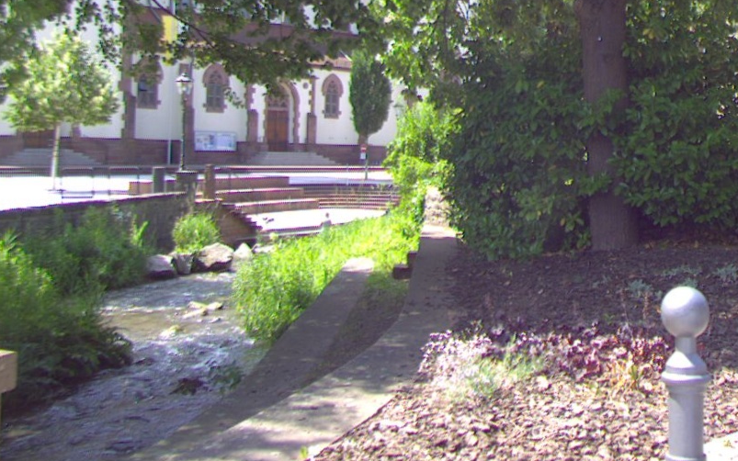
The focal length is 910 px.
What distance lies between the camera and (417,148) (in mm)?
19234

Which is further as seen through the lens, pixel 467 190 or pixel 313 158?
pixel 313 158

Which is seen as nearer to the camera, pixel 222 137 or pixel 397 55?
pixel 397 55

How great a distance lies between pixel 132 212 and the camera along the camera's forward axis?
25171mm

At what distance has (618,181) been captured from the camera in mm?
9527

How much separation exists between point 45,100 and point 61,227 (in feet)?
44.4

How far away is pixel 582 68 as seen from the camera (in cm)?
1015

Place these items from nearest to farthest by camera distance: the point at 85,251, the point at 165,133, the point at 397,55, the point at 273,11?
1. the point at 273,11
2. the point at 397,55
3. the point at 85,251
4. the point at 165,133

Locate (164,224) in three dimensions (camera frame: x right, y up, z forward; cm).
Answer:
(-545, 22, 2661)

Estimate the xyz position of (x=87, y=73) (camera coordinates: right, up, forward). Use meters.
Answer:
(-10.24, 5.74, 36.02)

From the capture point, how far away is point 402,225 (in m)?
18.2

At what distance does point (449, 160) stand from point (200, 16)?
489cm

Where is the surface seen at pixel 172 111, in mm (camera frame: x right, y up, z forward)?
(-11271, 6794, 56203)

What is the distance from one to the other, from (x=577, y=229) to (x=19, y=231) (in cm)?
1450

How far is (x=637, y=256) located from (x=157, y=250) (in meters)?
19.7

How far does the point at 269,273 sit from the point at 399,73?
3.80m

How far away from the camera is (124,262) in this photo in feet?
71.9

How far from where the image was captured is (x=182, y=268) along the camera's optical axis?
23472 millimetres

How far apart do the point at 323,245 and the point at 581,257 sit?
11.5 m

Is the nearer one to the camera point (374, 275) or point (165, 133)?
point (374, 275)

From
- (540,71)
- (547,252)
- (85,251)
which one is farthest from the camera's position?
(85,251)

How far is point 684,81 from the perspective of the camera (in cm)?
987

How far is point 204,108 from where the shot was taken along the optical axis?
57380 millimetres
